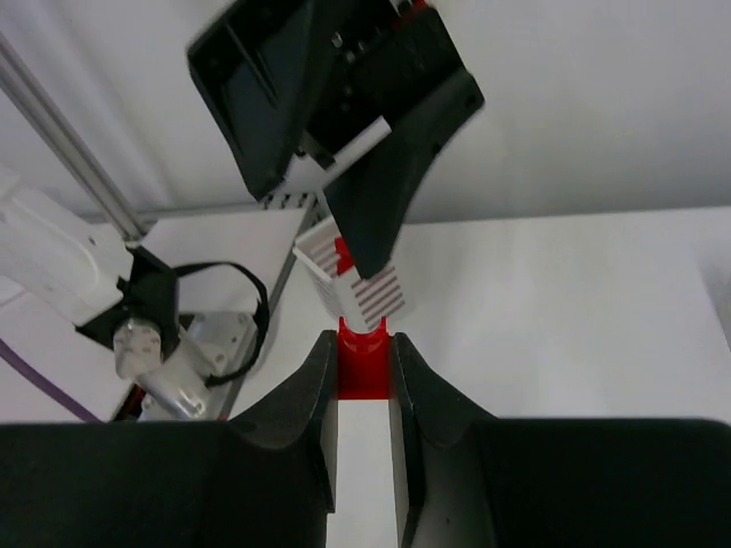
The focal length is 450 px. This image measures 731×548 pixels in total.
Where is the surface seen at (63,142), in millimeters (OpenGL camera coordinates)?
(-423, 187, -605)

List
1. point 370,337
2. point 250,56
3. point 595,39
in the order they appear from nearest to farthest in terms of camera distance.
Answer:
point 370,337 → point 250,56 → point 595,39

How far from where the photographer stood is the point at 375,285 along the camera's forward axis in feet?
1.435

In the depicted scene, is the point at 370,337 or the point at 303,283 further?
the point at 303,283

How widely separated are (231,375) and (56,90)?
55.8 cm

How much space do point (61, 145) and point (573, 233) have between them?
26.59 inches

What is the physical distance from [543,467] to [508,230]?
1.764ft

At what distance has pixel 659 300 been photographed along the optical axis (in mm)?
429

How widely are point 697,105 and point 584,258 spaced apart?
23.5cm

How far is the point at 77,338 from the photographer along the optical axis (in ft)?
1.926

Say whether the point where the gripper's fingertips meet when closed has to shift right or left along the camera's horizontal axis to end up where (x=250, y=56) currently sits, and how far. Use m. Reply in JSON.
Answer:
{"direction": "left", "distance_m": 0.046}

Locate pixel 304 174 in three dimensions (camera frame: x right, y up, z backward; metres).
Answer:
(-0.108, 0.165, -0.702)

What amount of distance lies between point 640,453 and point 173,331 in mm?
412

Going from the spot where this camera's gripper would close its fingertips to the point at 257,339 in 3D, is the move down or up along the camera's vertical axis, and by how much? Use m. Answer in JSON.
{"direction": "down", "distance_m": 0.042}

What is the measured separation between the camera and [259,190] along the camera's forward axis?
154 mm

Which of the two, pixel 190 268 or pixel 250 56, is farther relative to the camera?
pixel 190 268

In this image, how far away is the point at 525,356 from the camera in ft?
1.381

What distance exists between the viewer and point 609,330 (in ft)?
1.377

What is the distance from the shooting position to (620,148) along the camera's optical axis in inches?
22.50

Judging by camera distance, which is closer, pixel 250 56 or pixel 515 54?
pixel 250 56

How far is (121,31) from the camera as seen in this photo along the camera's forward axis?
1.939ft

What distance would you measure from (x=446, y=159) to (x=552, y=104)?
150mm

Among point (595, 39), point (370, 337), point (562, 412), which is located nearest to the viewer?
point (370, 337)

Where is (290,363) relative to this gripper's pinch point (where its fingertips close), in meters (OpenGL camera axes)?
(-0.086, -0.068, -0.333)

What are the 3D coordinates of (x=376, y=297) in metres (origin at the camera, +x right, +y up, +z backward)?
(0.002, -0.018, -0.446)

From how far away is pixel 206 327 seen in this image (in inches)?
20.69

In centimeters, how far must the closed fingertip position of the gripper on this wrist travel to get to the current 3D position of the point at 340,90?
14.2
